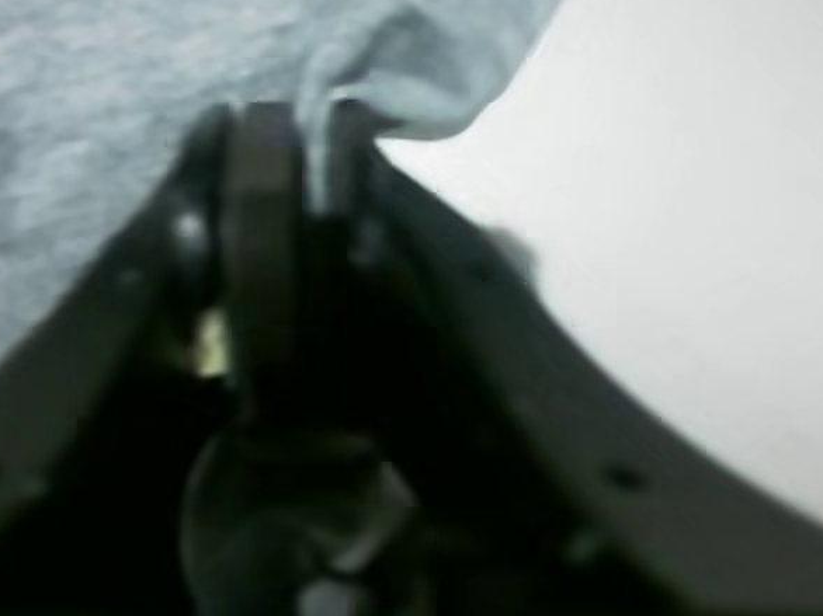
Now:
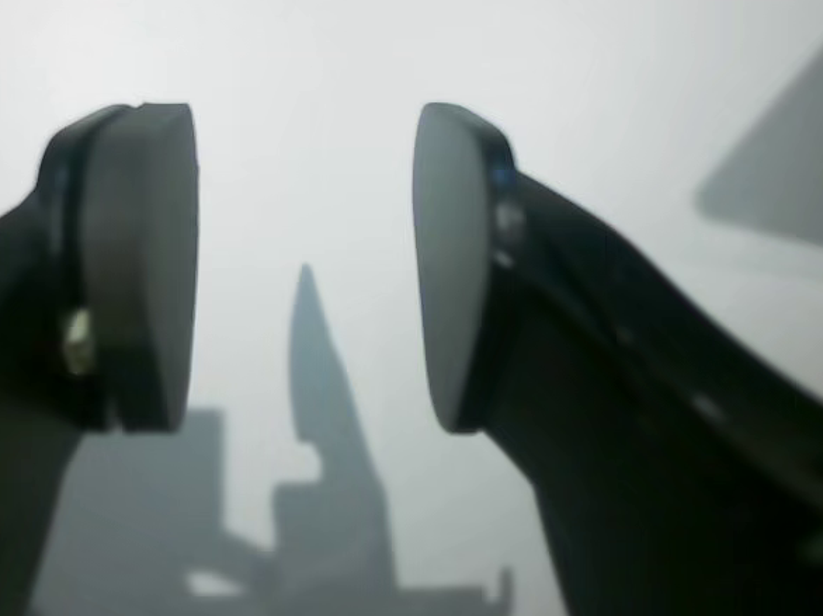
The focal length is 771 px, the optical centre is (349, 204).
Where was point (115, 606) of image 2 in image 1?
out of view
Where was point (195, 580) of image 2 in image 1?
out of view
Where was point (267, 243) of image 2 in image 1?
out of view
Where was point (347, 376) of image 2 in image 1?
out of view
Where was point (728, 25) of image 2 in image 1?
out of view
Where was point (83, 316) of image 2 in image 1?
on the gripper
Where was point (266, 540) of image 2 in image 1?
out of view
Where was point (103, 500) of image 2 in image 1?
out of view
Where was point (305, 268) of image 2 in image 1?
out of view
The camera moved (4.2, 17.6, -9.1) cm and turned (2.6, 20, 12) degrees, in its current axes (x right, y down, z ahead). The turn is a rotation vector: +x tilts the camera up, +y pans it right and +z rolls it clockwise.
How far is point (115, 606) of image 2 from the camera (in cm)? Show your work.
Match in image 1: out of view, so can't triangulate
Estimated depth ≈ 20.8 cm
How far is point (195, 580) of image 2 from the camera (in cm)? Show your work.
Match in image 1: out of view, so can't triangulate
Estimated depth ≈ 21.4 cm
